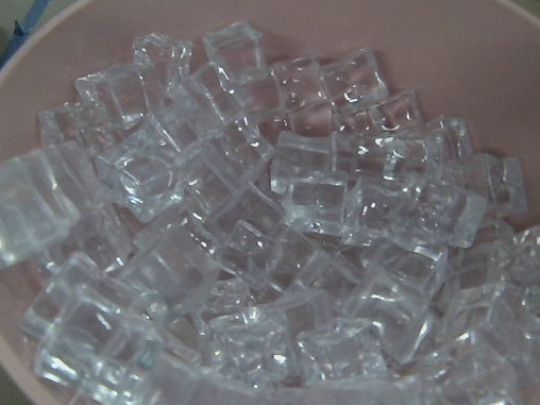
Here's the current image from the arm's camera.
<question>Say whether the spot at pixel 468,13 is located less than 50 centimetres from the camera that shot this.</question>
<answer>Yes</answer>
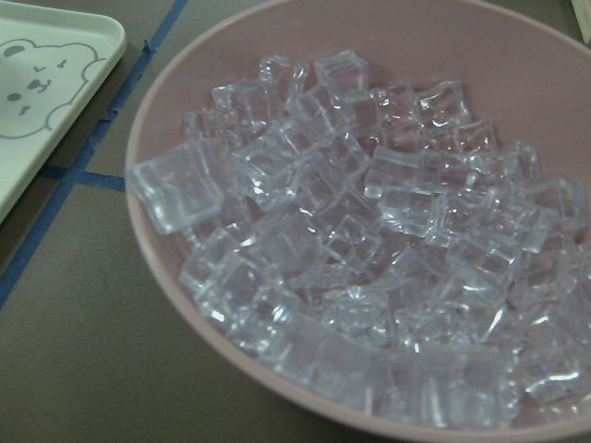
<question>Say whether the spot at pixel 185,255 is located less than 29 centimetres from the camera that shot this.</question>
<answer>Yes</answer>
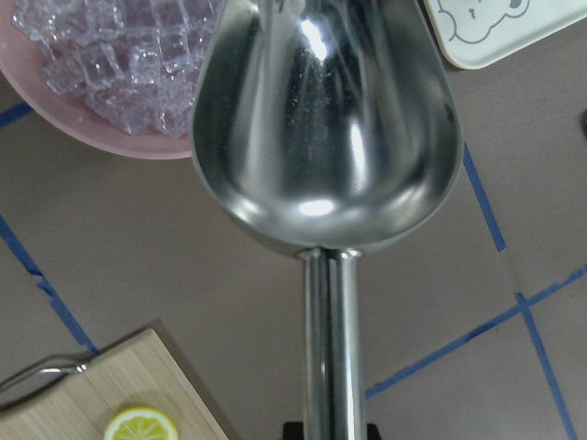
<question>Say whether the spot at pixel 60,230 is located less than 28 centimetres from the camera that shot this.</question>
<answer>No</answer>
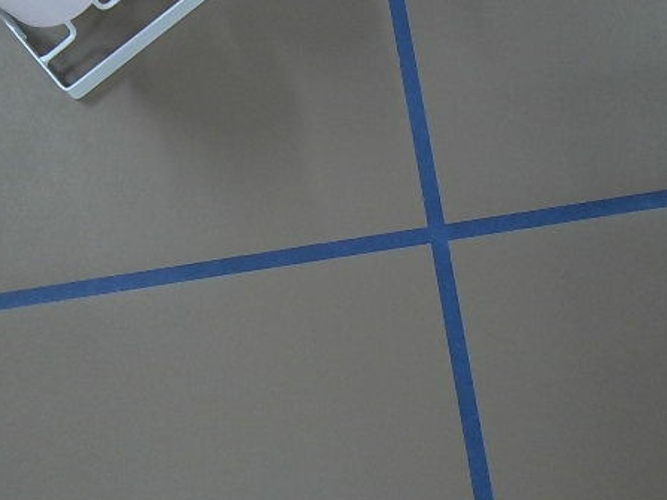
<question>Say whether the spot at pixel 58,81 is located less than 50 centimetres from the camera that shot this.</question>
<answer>Yes</answer>
